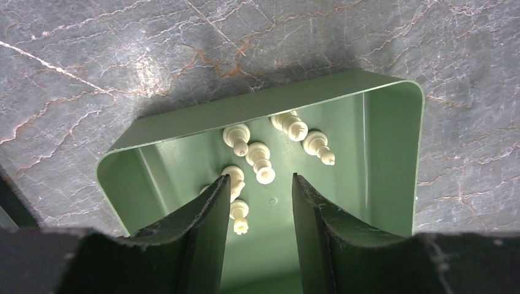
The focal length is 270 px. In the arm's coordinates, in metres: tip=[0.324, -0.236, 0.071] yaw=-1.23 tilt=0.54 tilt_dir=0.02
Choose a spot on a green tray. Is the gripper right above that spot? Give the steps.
Green tray: pixel (392, 159)
Where the gripper would land: (248, 147)
Gap right in the picture ≈ 0.104 m
Gap up in the picture ≈ -0.006 m
Picture right, in the arm's axes = (cos(yaw), sin(yaw)) = (cos(-1.23), sin(-1.23)) = (0.334, -0.942)
Picture up, in the arm's axes = (-sin(yaw), cos(yaw)) = (0.942, 0.334)
Move = gap right × picture right + gap up × picture up = 0.104 × (0.334, -0.942) + (-0.006) × (0.942, 0.334) = (0.029, -0.100) m
New position = tip + move = (0.324, -0.236) + (0.029, -0.100) = (0.353, -0.336) m
Length of the move = √(0.029² + (-0.100)²) = 0.104 m
Lined up (within 0.02 m)? 0.104 ≥ 0.02, so no
